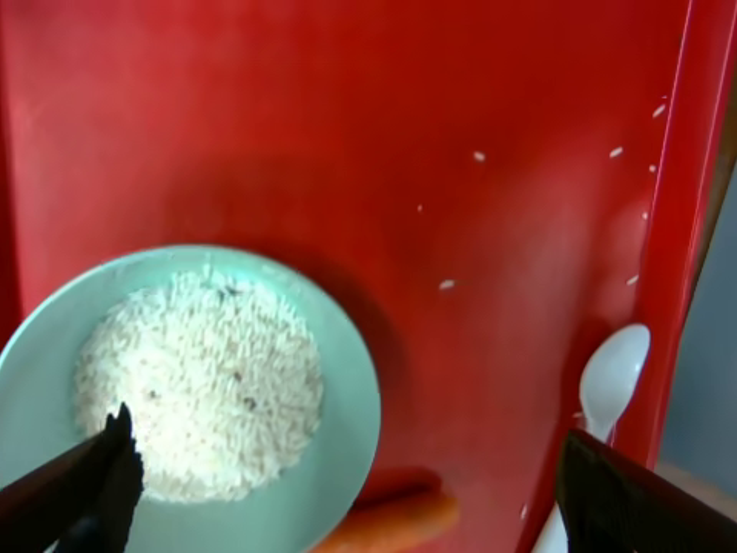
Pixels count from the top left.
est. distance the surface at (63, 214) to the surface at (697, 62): 27.1 centimetres
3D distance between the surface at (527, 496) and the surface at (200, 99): 24.1 centimetres
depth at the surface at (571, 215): 23.1 centimetres
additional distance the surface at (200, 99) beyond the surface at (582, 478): 9.2 centimetres
